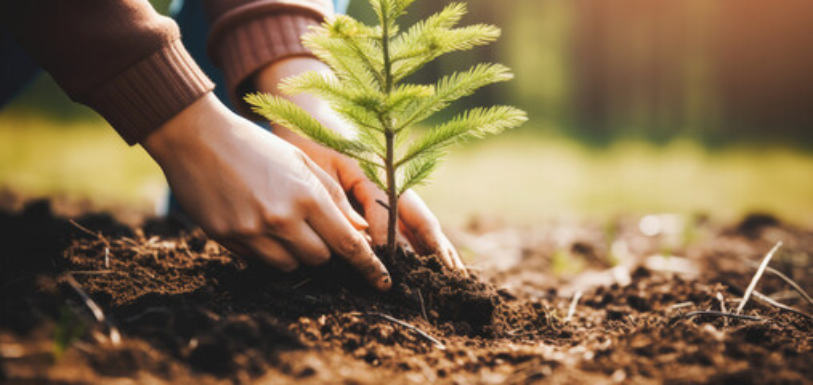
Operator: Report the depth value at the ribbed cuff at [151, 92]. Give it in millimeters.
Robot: 400 millimeters
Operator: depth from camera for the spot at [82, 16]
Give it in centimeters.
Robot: 39.3 centimeters
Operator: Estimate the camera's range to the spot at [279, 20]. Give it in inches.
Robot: 21.6 inches
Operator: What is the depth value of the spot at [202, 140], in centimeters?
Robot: 40.9 centimeters
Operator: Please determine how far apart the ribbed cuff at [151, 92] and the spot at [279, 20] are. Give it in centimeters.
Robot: 17.9 centimeters
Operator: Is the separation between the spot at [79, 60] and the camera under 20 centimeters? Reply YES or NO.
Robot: NO
